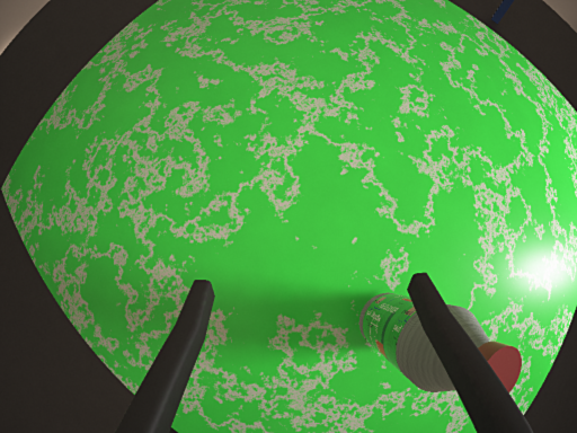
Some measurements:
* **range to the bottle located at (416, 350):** 13.0cm
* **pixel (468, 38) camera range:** 34.0cm
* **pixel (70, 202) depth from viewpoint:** 29.3cm
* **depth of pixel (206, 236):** 27.9cm
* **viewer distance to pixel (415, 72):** 31.9cm
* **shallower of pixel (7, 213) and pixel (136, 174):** pixel (136, 174)
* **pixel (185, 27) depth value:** 34.9cm
